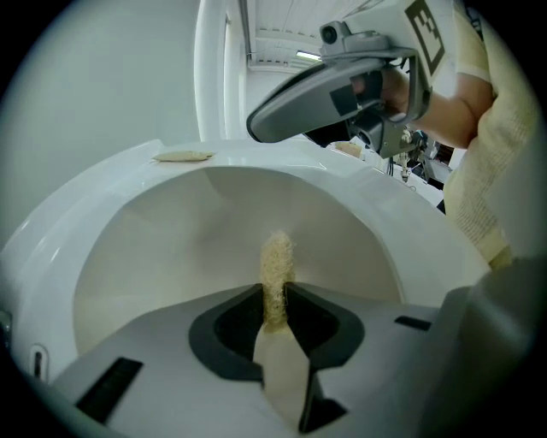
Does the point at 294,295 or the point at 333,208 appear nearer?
the point at 294,295

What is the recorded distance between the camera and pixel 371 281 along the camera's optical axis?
0.099m

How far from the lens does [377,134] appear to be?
0.296 ft

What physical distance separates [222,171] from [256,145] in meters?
0.200

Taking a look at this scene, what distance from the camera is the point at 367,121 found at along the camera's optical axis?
0.091 meters

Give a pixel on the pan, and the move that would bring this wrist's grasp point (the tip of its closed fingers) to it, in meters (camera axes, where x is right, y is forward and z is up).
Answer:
(163, 257), offset (-0.157, 0.032, 0.001)

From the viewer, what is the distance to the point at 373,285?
98 millimetres

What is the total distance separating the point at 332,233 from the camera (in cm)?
13.7

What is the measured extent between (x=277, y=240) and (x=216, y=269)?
9.9 centimetres

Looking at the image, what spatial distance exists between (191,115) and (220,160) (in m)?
0.976

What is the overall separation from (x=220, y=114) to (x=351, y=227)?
1.266 metres

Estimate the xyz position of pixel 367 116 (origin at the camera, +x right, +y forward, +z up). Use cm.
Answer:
(9.5, 9.0, 10.2)

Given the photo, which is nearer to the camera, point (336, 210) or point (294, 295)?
point (294, 295)

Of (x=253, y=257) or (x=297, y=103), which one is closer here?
(x=297, y=103)

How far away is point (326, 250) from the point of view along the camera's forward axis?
0.141 meters

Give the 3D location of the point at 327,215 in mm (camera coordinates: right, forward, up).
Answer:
(63, 140, 5)

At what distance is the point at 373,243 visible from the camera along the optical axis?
0.106 meters

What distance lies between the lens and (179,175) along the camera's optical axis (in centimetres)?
14.1
